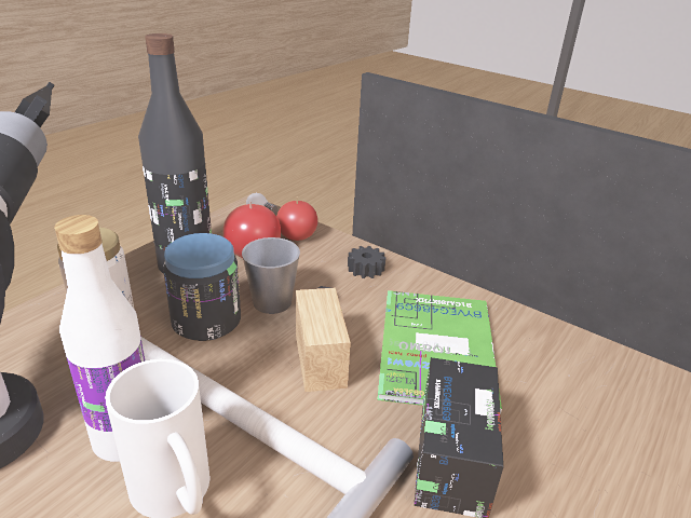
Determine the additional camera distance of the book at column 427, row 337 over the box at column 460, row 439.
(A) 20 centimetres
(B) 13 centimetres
A

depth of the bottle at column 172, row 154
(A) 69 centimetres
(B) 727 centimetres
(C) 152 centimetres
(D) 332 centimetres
A

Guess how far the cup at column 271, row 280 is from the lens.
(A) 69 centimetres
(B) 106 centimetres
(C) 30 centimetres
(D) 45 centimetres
A

